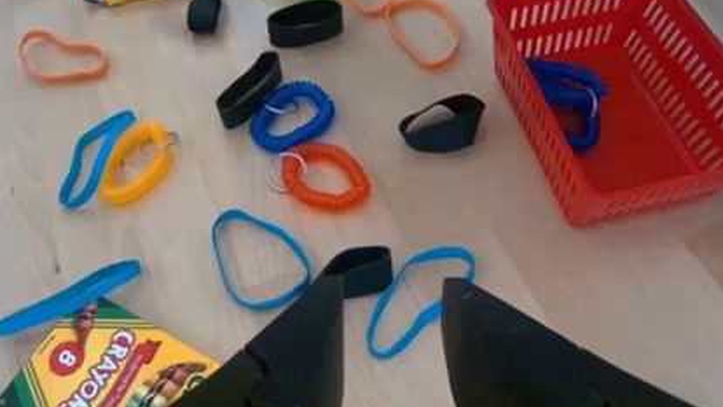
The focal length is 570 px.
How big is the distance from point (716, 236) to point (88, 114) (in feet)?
1.304

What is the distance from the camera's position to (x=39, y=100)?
386 mm

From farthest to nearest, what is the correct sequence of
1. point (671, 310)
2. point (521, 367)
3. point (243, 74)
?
point (243, 74) → point (671, 310) → point (521, 367)

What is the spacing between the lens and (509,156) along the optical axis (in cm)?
35.3

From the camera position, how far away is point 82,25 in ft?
1.385

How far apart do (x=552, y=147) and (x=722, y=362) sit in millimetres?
137

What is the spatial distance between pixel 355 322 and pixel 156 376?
0.104m

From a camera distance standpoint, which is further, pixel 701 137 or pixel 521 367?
pixel 701 137

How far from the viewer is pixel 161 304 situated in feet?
1.009

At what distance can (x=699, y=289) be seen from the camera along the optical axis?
0.307 metres

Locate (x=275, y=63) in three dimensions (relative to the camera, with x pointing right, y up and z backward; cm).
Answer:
(-5.7, 9.2, -37.3)

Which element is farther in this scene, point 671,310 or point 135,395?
point 671,310

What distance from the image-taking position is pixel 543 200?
337 mm

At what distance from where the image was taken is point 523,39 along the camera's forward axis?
371 mm

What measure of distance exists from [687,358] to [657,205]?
0.083 meters

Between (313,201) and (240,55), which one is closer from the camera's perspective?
(313,201)

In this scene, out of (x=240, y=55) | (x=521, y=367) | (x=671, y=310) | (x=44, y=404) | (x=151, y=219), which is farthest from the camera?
(x=240, y=55)

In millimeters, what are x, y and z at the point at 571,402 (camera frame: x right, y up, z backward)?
(23, -22, -63)

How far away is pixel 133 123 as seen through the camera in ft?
1.219

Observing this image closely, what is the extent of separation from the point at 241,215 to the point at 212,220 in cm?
1.8

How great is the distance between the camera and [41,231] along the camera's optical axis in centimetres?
33.2

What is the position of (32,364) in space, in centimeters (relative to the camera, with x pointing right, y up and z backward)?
(-16.7, -8.2, -28.1)

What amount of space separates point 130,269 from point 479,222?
199 millimetres
